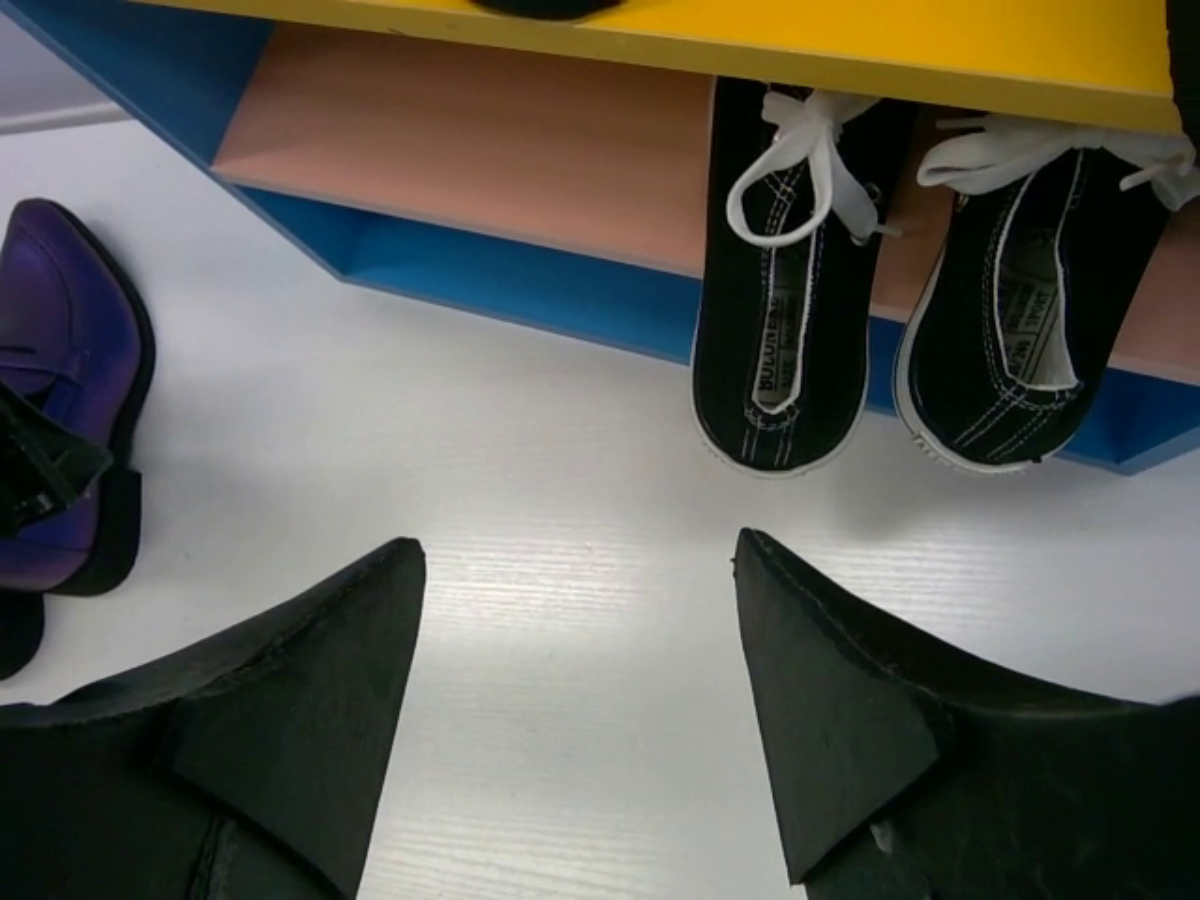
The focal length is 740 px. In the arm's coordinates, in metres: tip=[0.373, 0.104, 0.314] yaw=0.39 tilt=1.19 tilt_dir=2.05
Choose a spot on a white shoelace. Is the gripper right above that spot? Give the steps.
White shoelace: pixel (810, 122)
Where the gripper would land: (709, 638)
Error right in the image ≈ 0.059 m
Error up in the image ≈ 0.133 m
Image right, in the arm's axes = (cos(yaw), sin(yaw)) = (cos(0.39), sin(0.39)) = (0.925, 0.380)
Image up, in the arm's axes = (-sin(yaw), cos(yaw)) = (-0.380, 0.925)
Move = error right × image right + error up × image up = 0.059 × (0.925, 0.380) + 0.133 × (-0.380, 0.925) = (0.004, 0.145) m
Goal = tip + move = (0.373, 0.104) + (0.004, 0.145) = (0.377, 0.249) m
Distance to move = √(0.004² + 0.145²) = 0.145 m
Lined up (within 0.02 m)? 0.145 ≥ 0.02, so no
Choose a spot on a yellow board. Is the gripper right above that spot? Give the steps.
Yellow board: pixel (1073, 60)
Where the gripper would land: (709, 638)
Error right in the image ≈ 0.112 m
Error up in the image ≈ 0.104 m
Image right, in the arm's axes = (cos(yaw), sin(yaw)) = (cos(0.39), sin(0.39)) = (0.925, 0.380)
Image up, in the arm's axes = (-sin(yaw), cos(yaw)) = (-0.380, 0.925)
Move = error right × image right + error up × image up = 0.112 × (0.925, 0.380) + 0.104 × (-0.380, 0.925) = (0.064, 0.139) m
Goal = tip + move = (0.373, 0.104) + (0.064, 0.139) = (0.437, 0.243) m
Distance to move = √(0.064² + 0.139²) = 0.153 m
Lined up (within 0.02 m)? 0.153 ≥ 0.02, so no
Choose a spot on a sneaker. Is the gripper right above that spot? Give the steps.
Sneaker: pixel (780, 357)
Where the gripper would land: (709, 638)
Error right in the image ≈ 0.046 m
Error up in the image ≈ 0.077 m
Image right, in the arm's axes = (cos(yaw), sin(yaw)) = (cos(0.39), sin(0.39)) = (0.925, 0.380)
Image up, in the arm's axes = (-sin(yaw), cos(yaw)) = (-0.380, 0.925)
Move = error right × image right + error up × image up = 0.046 × (0.925, 0.380) + 0.077 × (-0.380, 0.925) = (0.013, 0.089) m
Goal = tip + move = (0.373, 0.104) + (0.013, 0.089) = (0.386, 0.193) m
Distance to move = √(0.013² + 0.089²) = 0.090 m
Lined up (within 0.02 m)? 0.090 ≥ 0.02, so no
